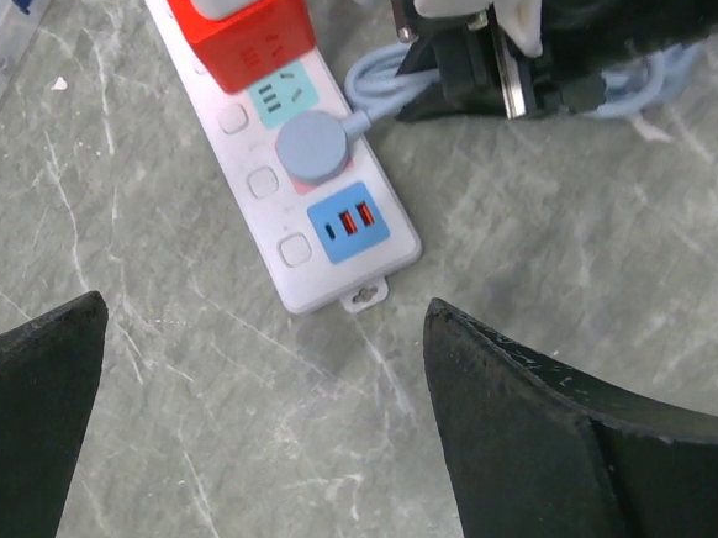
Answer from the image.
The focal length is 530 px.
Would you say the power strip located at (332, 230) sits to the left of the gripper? no
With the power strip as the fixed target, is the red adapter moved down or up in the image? down
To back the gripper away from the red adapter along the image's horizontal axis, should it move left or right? right
